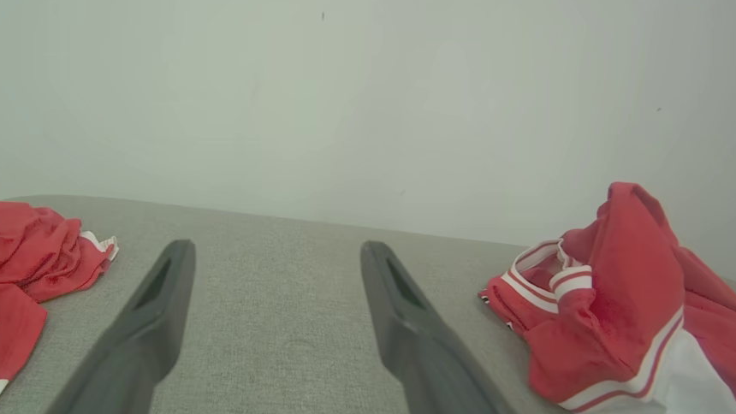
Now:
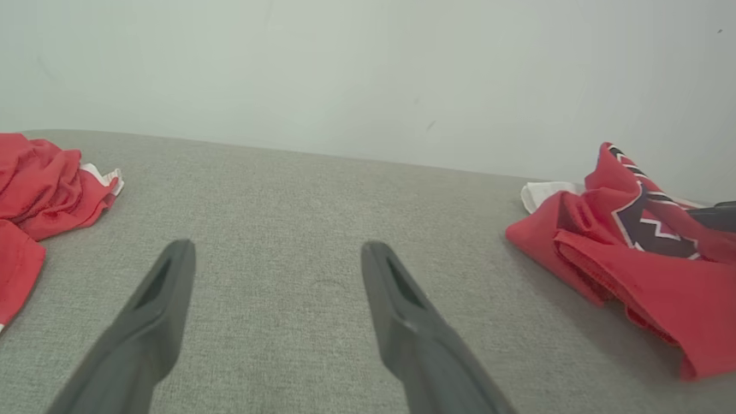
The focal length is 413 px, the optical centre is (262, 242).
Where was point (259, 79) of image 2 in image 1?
[245, 150]
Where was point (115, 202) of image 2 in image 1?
[110, 267]
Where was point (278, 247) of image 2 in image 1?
[256, 309]
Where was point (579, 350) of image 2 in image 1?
[522, 403]
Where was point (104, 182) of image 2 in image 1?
[101, 248]
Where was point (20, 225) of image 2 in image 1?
[25, 288]
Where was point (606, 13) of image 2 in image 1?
[553, 95]
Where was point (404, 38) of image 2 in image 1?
[375, 116]
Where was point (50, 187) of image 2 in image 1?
[53, 254]
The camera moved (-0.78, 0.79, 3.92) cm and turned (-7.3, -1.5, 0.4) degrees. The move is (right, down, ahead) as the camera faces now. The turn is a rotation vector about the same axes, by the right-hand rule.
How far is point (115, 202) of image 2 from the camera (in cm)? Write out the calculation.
Match in image 1: (110, 267)
Lens distortion: small
Corrected for the turn = (110, 267) rotated by (7.3, 1.5, -0.4) degrees = (122, 215)
Parallax in y = 215 - 202 = 13 px
Pixels from centre = 215 - 242 = -27 px
Depth = (focal length * move down - pixels from centre * move ahead) / parallax = (413 * 0.79 - (-27) * 3.92) / 13 = (326.27 - (-105.84)) / 13 = 432.11 / 13 = 33.2 cm
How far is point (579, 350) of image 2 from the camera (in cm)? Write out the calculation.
Match in image 1: (522, 403)
Lens distortion: too large to triangulate
Depth by eye: about 24.6 cm
